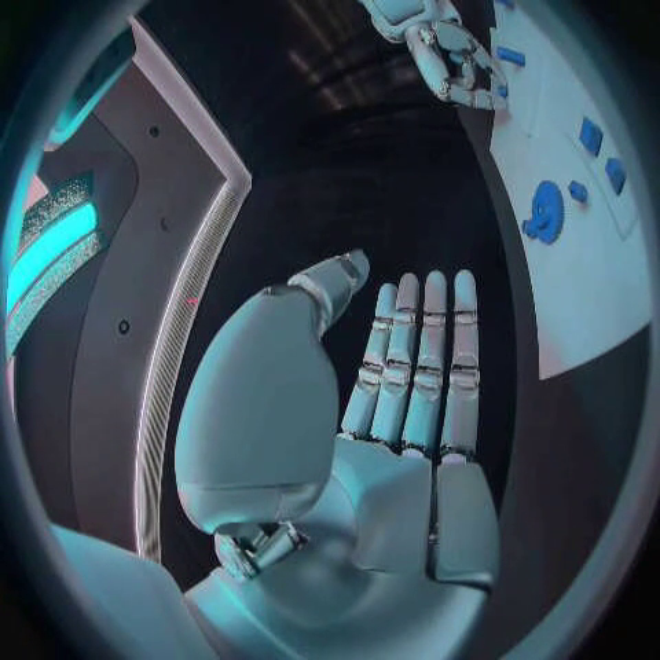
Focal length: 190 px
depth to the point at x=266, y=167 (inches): 52
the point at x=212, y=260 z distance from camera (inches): 47
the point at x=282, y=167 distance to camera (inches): 47
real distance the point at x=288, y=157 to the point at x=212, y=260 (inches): 34
